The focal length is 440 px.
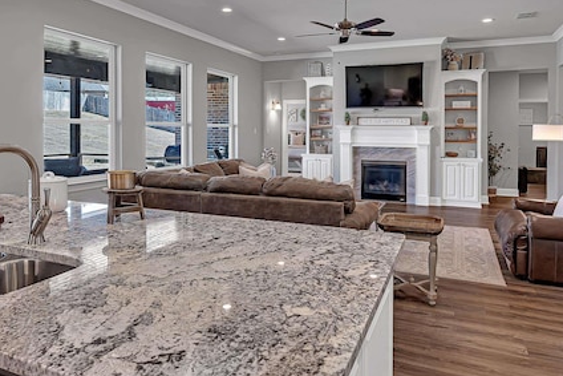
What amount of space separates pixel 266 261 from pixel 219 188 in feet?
7.86

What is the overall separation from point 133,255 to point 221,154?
23.8 feet

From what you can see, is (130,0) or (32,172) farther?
(130,0)

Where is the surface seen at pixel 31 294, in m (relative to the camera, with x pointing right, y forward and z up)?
(-0.62, 1.08, -0.26)

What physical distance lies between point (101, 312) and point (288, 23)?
6136 millimetres

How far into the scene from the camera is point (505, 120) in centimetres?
883

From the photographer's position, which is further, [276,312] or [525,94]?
[525,94]

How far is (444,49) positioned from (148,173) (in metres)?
6.09

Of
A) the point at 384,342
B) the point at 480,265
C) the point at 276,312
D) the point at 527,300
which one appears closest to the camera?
the point at 276,312

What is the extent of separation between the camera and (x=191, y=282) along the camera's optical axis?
1182 mm

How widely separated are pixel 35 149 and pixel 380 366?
434cm

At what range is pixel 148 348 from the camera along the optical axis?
2.73 feet

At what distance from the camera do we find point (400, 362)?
8.25 ft

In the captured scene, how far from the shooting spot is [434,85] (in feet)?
25.2

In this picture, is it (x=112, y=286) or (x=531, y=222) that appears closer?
(x=112, y=286)

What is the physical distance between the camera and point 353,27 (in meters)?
5.03

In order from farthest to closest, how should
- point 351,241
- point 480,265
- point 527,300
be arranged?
point 480,265, point 527,300, point 351,241

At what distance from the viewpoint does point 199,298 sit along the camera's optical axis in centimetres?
107

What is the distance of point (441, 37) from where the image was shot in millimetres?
7367

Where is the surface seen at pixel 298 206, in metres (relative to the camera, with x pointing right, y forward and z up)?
(0.13, 3.45, -0.14)

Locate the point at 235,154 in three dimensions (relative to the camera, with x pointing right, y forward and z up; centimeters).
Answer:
(-91, 860, 67)

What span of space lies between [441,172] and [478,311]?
4.96m

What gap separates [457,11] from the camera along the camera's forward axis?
5.80m
